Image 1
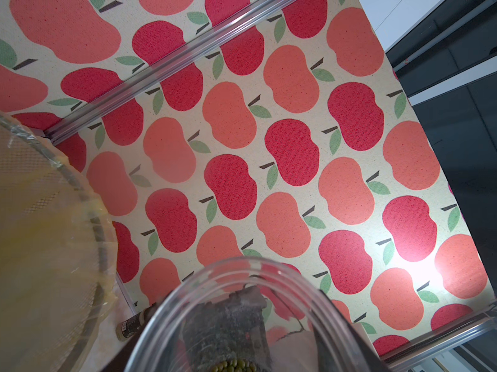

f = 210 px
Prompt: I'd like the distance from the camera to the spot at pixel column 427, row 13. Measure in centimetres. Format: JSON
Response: {"estimate_cm": 161.1}

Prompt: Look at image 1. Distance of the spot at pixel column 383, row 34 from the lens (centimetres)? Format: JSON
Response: {"estimate_cm": 193.5}

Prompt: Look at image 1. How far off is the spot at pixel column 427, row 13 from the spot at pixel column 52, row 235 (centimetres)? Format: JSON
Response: {"estimate_cm": 248.7}

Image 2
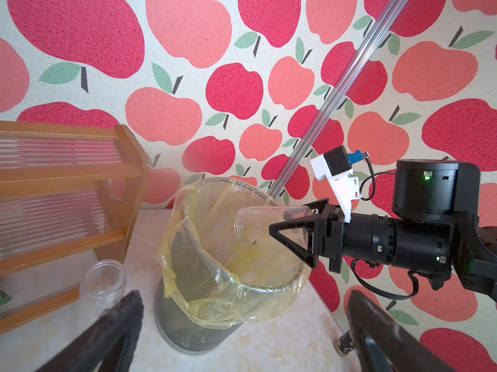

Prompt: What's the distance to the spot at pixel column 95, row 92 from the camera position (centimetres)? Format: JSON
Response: {"estimate_cm": 41.7}

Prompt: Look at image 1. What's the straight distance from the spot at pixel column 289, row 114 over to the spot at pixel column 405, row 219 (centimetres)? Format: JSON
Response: {"estimate_cm": 43.9}

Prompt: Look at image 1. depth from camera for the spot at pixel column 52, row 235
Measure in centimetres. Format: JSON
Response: {"estimate_cm": 21.0}

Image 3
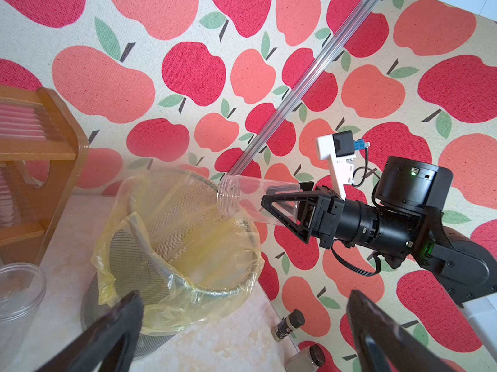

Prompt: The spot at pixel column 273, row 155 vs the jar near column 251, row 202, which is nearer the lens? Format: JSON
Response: {"estimate": "jar near column 251, row 202"}

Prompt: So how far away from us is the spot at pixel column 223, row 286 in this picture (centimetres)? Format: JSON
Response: {"estimate_cm": 33.6}

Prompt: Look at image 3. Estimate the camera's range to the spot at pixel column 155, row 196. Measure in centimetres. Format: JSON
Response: {"estimate_cm": 37.8}

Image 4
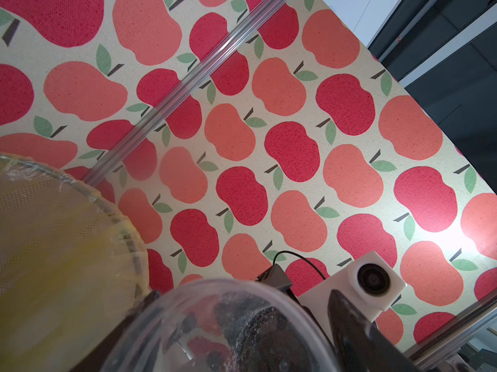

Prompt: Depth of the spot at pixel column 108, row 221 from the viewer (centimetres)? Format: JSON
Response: {"estimate_cm": 29.2}

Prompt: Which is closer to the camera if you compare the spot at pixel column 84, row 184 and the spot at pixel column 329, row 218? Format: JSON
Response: {"estimate": "spot at pixel column 84, row 184"}

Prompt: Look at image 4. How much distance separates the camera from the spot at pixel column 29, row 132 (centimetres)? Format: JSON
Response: {"estimate_cm": 45.5}

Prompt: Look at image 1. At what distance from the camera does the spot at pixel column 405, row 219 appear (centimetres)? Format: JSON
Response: {"estimate_cm": 60.7}

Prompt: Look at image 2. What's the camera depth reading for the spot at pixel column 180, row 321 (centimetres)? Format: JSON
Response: {"estimate_cm": 38.5}

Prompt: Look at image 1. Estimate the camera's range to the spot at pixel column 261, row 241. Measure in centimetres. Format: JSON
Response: {"estimate_cm": 62.1}

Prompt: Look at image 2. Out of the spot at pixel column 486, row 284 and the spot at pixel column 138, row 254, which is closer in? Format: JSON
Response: {"estimate": "spot at pixel column 486, row 284"}

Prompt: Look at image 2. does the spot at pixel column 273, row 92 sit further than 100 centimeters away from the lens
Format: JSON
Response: {"estimate": false}

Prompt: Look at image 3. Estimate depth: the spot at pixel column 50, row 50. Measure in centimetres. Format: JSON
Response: {"estimate_cm": 34.3}

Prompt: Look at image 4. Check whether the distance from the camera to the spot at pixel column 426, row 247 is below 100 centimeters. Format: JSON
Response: {"estimate": true}

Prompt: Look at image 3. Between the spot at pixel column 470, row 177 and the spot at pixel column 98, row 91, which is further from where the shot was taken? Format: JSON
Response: {"estimate": "spot at pixel column 470, row 177"}

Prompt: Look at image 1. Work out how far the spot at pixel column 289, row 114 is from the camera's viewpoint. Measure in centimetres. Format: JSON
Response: {"estimate_cm": 60.4}

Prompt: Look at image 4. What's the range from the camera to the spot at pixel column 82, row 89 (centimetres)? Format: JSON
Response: {"estimate_cm": 46.8}

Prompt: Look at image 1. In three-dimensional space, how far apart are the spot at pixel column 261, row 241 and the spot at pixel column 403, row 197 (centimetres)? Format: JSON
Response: {"estimate_cm": 42.4}

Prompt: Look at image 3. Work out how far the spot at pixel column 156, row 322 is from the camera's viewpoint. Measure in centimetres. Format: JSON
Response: {"estimate_cm": 25.6}

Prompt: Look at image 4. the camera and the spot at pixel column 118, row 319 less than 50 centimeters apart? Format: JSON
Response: {"estimate": true}

